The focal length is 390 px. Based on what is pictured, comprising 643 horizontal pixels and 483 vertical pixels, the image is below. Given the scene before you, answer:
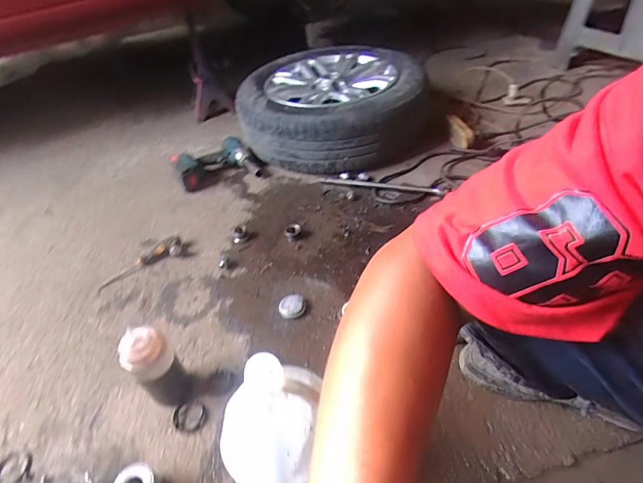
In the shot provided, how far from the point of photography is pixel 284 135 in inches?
41.54

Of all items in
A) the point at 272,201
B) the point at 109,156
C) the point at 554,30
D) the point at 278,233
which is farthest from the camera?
the point at 554,30

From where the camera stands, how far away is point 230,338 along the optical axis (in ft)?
2.469

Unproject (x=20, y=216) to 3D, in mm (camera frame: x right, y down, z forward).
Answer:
(-850, -69, 1101)

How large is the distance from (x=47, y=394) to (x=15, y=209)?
2.263 ft

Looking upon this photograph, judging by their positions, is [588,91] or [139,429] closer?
[139,429]

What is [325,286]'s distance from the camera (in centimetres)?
82.3

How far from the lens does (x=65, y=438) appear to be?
2.076 feet

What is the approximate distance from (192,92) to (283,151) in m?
0.608

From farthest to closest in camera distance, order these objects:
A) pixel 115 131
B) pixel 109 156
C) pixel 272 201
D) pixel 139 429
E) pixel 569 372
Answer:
pixel 115 131 → pixel 109 156 → pixel 272 201 → pixel 139 429 → pixel 569 372

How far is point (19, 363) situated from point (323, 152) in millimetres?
814

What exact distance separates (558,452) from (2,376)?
3.157 ft

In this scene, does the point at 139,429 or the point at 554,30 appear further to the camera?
the point at 554,30

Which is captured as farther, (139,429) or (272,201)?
(272,201)

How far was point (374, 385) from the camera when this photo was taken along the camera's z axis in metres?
0.226

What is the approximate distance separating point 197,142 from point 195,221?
622 mm

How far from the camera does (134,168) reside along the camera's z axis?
1287 mm

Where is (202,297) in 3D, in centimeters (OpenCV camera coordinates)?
(-25.6, 12.0, 83.6)

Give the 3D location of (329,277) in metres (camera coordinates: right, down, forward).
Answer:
(0.016, 0.078, 0.840)

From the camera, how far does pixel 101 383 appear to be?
707mm

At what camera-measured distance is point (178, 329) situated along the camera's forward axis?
77.9 cm

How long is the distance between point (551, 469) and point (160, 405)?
0.606 m

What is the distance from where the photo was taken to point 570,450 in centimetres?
55.5
